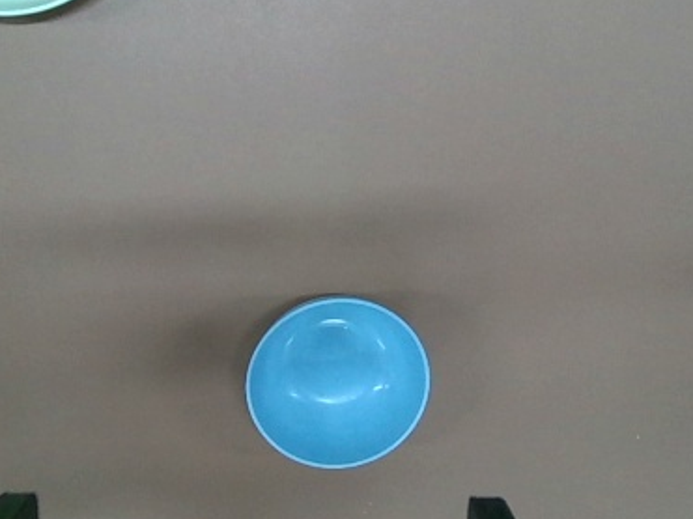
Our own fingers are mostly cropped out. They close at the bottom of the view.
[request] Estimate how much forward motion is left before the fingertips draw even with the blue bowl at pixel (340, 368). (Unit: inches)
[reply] around 15.8 inches
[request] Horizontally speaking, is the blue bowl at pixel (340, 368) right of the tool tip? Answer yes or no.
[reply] yes
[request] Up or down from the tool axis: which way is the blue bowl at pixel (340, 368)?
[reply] down
